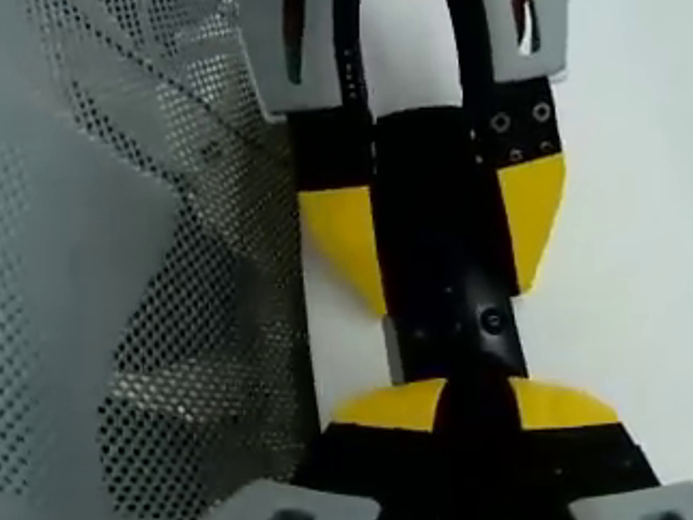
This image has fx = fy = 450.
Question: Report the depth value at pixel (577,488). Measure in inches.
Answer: It's roughly 2.4 inches from the lens.

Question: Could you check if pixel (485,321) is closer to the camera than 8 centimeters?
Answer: no

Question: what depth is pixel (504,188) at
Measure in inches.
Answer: About 4.8 inches from the camera.

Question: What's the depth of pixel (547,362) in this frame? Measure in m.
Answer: It's roughly 0.138 meters from the lens.

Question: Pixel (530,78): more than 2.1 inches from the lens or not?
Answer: yes

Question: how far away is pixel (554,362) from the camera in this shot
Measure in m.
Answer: Estimated at 0.138 meters.

